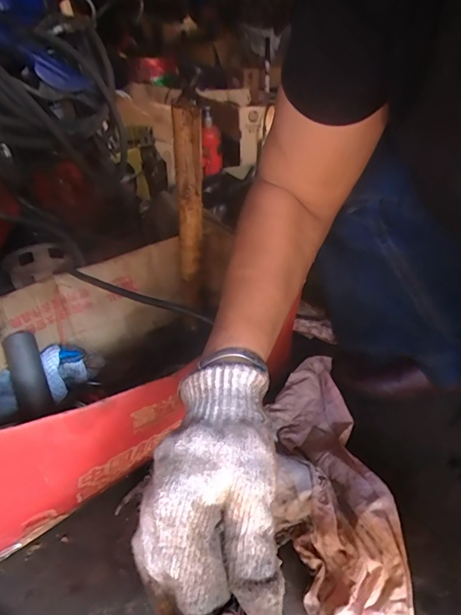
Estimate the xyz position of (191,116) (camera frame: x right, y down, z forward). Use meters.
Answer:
(-0.043, -0.211, 0.467)

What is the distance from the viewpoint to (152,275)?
597 millimetres

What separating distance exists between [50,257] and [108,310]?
156mm

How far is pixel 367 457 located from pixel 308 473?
15.3 cm

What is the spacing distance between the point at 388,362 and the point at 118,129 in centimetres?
65.8

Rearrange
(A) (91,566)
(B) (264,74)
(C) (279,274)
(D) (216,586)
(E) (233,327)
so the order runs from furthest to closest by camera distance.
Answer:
(B) (264,74) → (A) (91,566) → (C) (279,274) → (E) (233,327) → (D) (216,586)

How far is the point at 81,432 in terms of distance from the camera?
0.348 metres

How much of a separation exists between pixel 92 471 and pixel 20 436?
0.088 meters

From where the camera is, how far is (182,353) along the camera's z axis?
1.771 ft

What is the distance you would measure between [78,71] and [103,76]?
0.186ft

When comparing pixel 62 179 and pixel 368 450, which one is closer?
pixel 368 450

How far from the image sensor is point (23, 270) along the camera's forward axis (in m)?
0.647

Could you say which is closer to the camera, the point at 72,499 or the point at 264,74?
the point at 72,499

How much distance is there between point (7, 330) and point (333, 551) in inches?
16.50

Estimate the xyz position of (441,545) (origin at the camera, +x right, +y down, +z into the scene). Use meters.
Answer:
(0.205, 0.231, 0.410)

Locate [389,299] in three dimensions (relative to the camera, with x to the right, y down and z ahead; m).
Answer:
(0.178, -0.009, 0.472)

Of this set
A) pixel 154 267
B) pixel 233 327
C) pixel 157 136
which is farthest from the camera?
pixel 157 136

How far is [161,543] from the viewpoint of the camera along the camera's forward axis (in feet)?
0.701

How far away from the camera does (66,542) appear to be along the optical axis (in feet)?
1.372

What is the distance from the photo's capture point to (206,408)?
25.4cm

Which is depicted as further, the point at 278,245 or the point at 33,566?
the point at 33,566

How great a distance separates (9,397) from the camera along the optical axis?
0.481 metres

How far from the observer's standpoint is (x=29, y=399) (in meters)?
0.479
